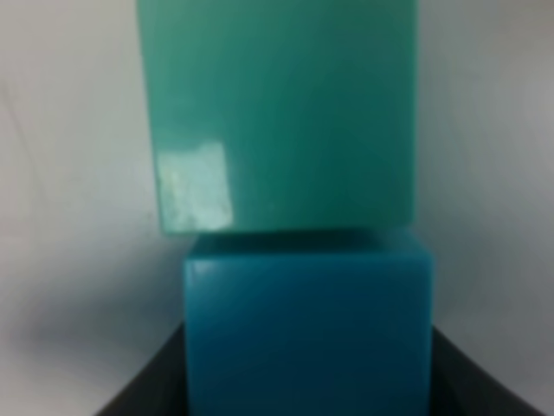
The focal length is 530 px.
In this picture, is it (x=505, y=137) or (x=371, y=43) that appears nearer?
(x=371, y=43)

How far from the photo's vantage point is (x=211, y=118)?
86mm

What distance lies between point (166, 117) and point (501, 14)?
0.071m

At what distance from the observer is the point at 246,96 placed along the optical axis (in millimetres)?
85

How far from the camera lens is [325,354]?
0.299ft

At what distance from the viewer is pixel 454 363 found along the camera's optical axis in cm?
10.2

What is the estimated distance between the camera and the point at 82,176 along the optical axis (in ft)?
0.370

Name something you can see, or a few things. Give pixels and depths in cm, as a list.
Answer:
- teal block [277,113]: 8.5 cm
- blue block [307,329]: 9.1 cm

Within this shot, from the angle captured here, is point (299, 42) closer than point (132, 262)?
Yes

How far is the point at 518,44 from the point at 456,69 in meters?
0.013

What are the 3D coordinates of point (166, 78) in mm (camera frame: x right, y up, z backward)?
(-18, 21, -85)

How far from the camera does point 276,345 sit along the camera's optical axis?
9.1cm

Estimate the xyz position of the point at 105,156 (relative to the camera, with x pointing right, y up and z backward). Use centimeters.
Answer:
(-3.7, 1.1, -11.2)

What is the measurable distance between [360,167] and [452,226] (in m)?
0.038

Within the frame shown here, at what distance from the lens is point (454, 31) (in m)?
0.107

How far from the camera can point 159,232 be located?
0.383 ft
